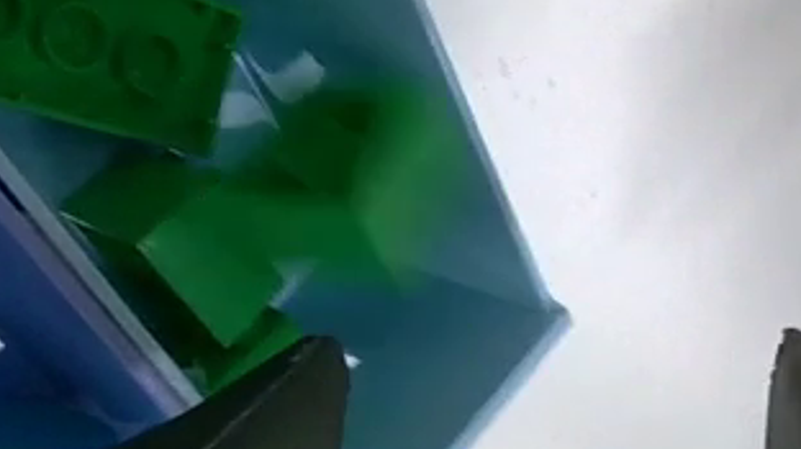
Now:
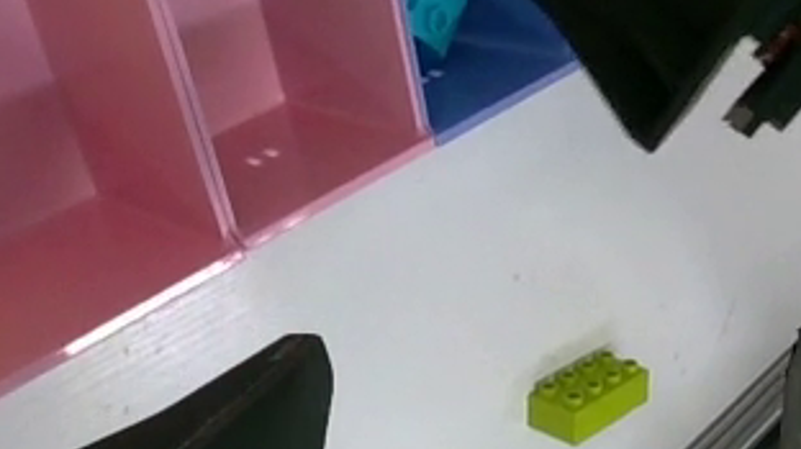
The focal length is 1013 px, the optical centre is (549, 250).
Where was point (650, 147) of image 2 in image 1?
out of view
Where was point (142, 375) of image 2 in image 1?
out of view
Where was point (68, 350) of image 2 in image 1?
out of view
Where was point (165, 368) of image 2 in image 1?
out of view
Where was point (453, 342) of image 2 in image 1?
out of view
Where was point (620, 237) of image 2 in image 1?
out of view
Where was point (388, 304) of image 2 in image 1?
out of view
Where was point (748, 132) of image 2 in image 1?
out of view
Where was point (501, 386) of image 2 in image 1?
out of view
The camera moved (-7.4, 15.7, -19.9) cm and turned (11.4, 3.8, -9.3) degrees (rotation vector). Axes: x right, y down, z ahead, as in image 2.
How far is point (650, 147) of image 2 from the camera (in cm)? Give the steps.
In image 1: out of view, so can't triangulate
Estimated depth: about 28.0 cm
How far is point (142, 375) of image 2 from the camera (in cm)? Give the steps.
In image 1: out of view, so can't triangulate
Estimated depth: about 34.4 cm
